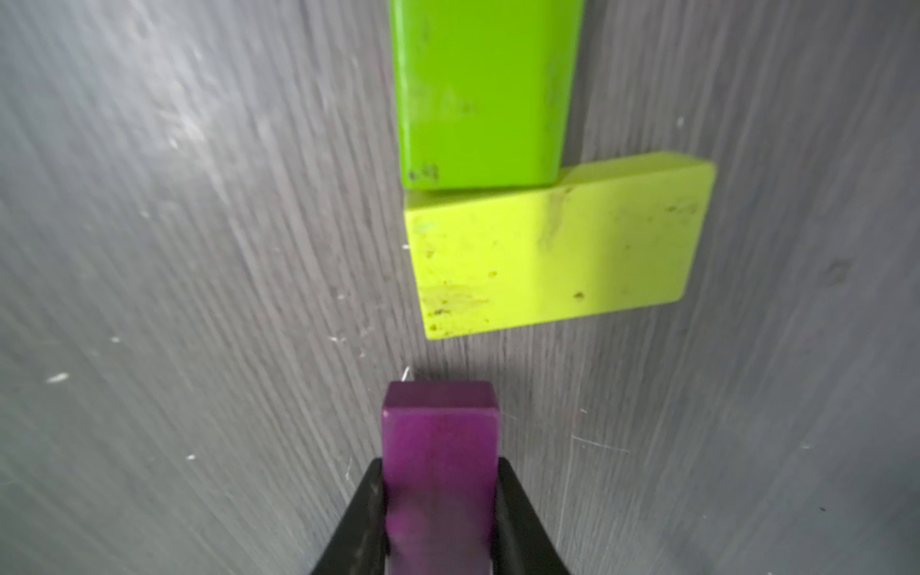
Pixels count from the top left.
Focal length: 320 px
1. I'd like the distance from the camera to the lime block @ (557, 244). Reply in plain English.
The depth at the lime block @ (557, 244) is 6.3 cm.
2. I'd like the distance from the camera to the green block @ (485, 94). Reply in plain English.
The depth at the green block @ (485, 94) is 5.3 cm.
3. I'd like the distance from the camera to the purple block @ (441, 428). Reply in plain English.
The depth at the purple block @ (441, 428) is 7.4 cm.
